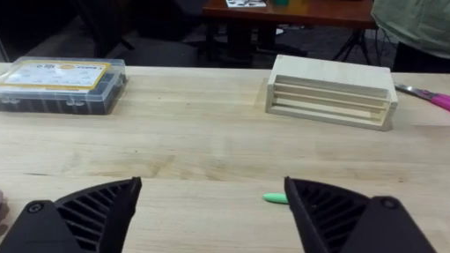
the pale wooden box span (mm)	183
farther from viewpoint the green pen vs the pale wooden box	pale wooden box
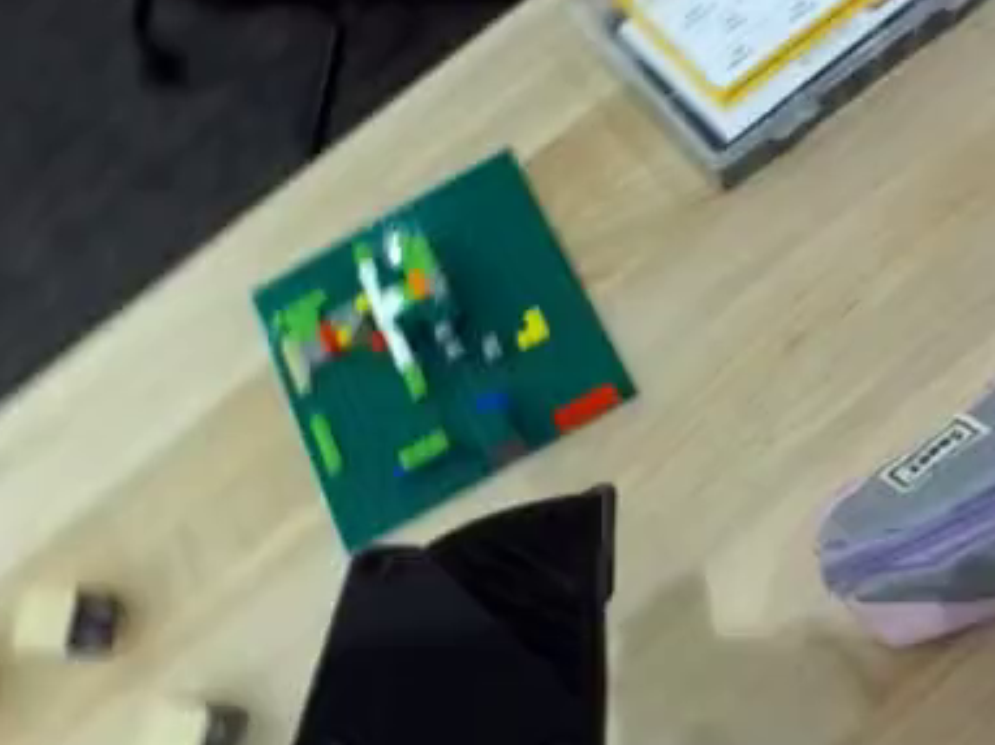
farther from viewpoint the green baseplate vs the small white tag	green baseplate
